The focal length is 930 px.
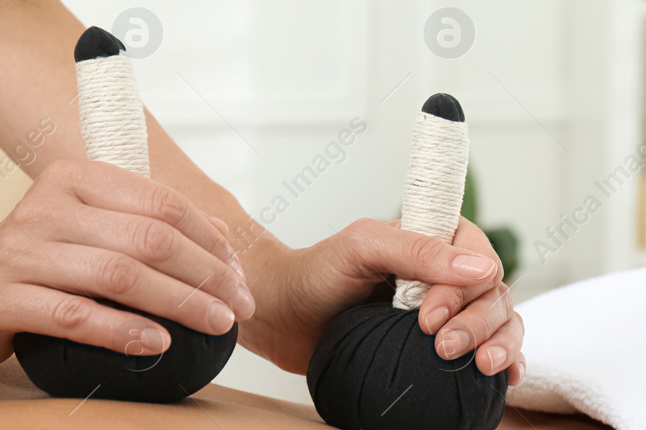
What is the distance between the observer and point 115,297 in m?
0.52

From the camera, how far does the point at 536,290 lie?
2.79m

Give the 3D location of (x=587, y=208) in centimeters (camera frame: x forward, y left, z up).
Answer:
(240, -68, 2)

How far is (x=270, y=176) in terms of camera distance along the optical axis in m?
2.63

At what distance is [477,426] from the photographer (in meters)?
0.62

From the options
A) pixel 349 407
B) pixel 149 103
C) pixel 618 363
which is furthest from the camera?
pixel 149 103

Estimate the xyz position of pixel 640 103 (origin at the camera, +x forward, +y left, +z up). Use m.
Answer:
(2.53, -0.86, 0.30)

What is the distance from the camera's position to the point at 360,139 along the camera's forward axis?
2668 millimetres

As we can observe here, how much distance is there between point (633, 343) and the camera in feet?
2.56

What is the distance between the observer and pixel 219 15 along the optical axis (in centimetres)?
259

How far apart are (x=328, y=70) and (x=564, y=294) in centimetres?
182

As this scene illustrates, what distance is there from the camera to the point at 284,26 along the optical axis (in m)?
2.62

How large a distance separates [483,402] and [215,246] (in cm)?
20

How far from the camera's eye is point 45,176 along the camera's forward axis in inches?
22.0

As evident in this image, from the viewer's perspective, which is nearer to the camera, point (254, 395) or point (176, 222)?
point (176, 222)

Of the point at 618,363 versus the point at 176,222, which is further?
the point at 618,363

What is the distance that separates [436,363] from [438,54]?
212cm

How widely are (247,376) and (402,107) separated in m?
0.88

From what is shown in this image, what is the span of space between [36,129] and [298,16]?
73.3 inches

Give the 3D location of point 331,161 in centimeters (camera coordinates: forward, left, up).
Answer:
(266, -2, 15)

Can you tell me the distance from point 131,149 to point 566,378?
39cm

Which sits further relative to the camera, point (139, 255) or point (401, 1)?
point (401, 1)

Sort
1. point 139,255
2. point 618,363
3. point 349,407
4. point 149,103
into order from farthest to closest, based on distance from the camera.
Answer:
point 149,103, point 618,363, point 349,407, point 139,255
